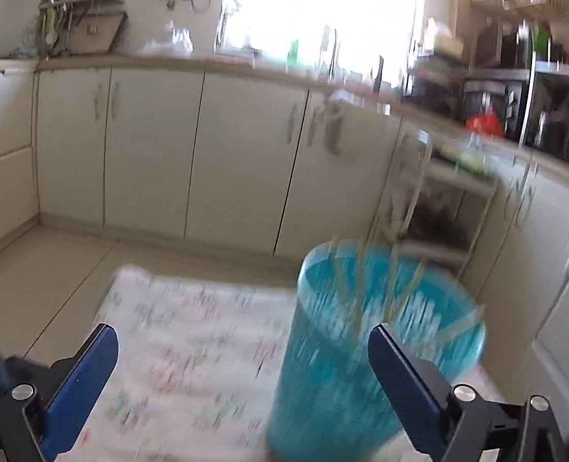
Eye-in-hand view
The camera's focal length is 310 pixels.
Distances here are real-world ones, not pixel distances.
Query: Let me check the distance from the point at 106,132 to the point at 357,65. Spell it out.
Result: one hundred thirty centimetres
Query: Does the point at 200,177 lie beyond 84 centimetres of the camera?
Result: yes
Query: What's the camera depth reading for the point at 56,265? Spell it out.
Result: ninety-five centimetres
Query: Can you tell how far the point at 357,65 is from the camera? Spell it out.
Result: one hundred fifty centimetres
